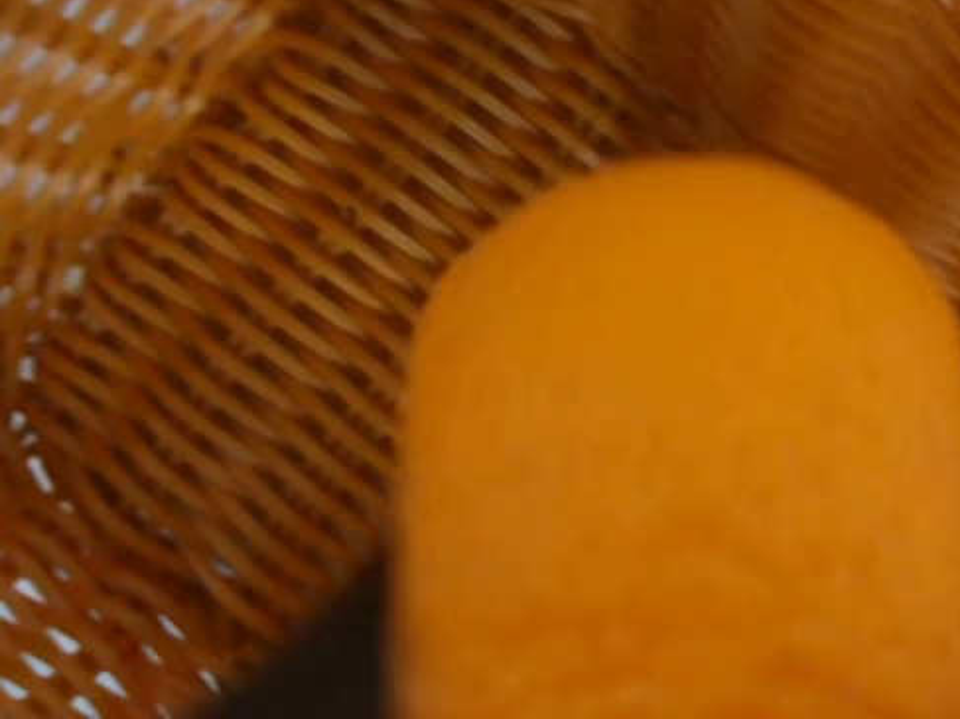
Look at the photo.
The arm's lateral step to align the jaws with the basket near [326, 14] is 0.05 meters left.
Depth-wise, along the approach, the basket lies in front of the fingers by 0.10 meters.
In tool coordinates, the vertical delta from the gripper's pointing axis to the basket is 0.04 meters up.
